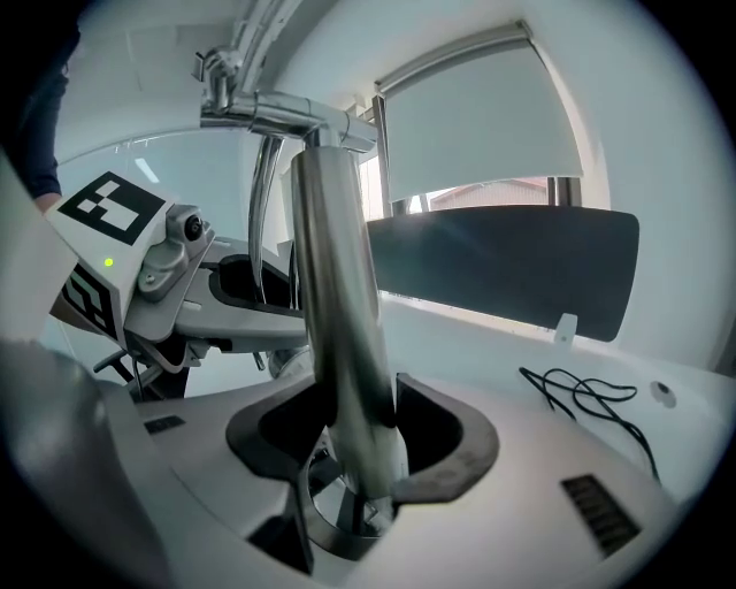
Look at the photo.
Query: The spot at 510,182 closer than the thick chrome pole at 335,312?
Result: no
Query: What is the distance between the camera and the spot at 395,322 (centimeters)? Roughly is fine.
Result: 44 cm
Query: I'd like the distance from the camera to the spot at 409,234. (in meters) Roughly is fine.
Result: 0.46 m
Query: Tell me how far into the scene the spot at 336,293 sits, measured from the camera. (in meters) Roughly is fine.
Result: 0.06 m
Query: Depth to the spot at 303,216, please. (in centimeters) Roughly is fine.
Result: 6 cm
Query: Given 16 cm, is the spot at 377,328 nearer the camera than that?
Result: yes
